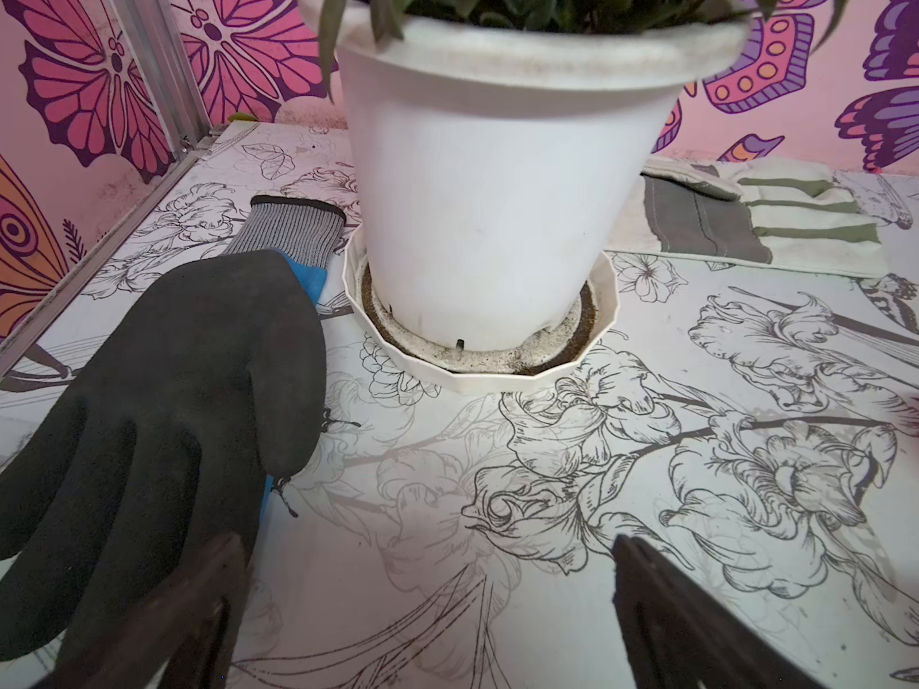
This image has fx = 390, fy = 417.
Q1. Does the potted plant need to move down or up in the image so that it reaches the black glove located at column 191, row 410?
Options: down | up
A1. down

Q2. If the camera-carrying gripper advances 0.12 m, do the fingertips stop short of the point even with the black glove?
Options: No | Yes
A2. No

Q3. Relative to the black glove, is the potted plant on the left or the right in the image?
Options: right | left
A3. right

